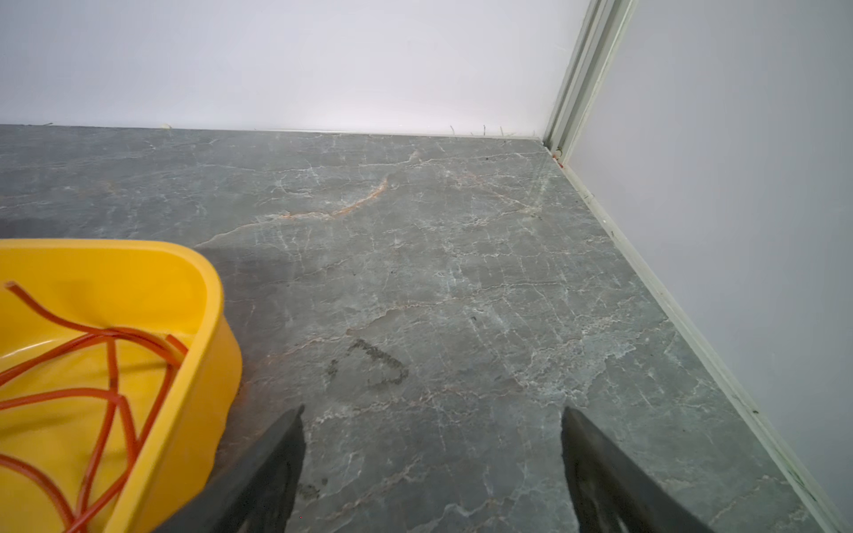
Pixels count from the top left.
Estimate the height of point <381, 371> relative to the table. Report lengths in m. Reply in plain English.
Relative to the table, the height of point <381, 371> is 0.000 metres.
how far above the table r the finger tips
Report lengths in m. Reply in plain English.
The tool tip's height over the table is 0.081 metres.
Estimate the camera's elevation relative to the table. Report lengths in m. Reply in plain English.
The camera is 0.183 metres above the table.
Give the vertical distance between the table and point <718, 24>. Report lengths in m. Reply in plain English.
Measured up from the table, point <718, 24> is at 0.150 metres.
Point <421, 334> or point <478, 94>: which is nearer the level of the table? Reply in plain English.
Of point <421, 334> and point <478, 94>, point <421, 334> is lower.
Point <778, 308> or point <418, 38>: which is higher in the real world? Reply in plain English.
The one that's higher is point <418, 38>.
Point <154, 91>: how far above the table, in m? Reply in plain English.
Relative to the table, the height of point <154, 91> is 0.024 metres.
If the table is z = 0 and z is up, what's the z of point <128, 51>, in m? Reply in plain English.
Point <128, 51> is 0.061 metres above the table.
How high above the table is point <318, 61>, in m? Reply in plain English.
Relative to the table, the height of point <318, 61> is 0.063 metres.
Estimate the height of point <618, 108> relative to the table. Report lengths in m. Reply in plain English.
Measured up from the table, point <618, 108> is at 0.061 metres.
